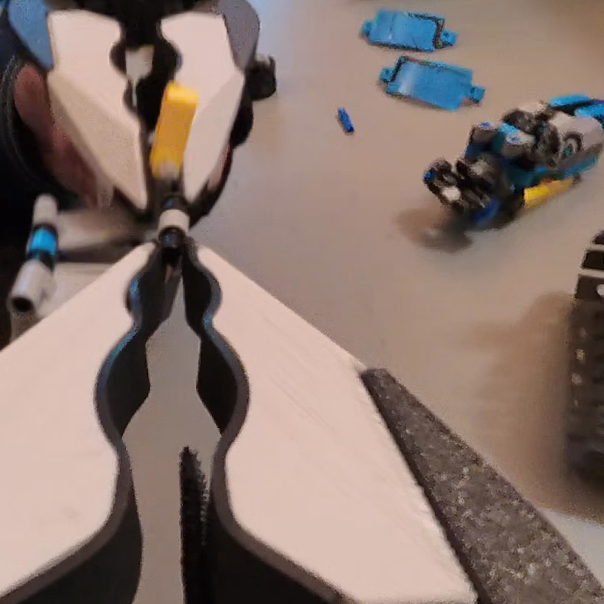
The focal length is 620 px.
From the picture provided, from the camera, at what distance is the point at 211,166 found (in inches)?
7.11

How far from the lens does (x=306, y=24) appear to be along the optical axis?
1.752ft

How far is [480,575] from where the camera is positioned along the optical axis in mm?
71

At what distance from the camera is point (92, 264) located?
0.567 feet

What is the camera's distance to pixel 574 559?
0.075 m

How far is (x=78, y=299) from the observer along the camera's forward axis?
0.106 meters

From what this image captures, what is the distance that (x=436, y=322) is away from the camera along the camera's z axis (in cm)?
32.1
